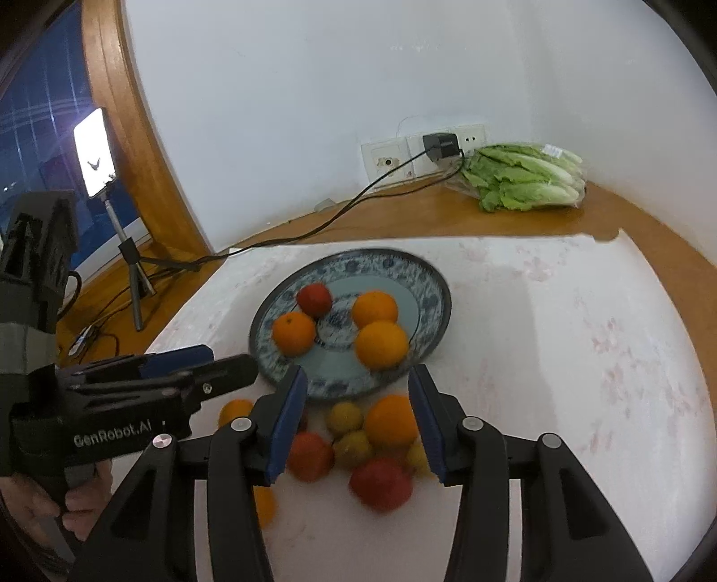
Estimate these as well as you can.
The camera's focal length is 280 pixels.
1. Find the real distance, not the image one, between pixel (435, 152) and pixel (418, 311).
13.1 inches
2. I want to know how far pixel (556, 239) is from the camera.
10.0 inches
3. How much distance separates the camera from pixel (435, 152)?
16.2 inches
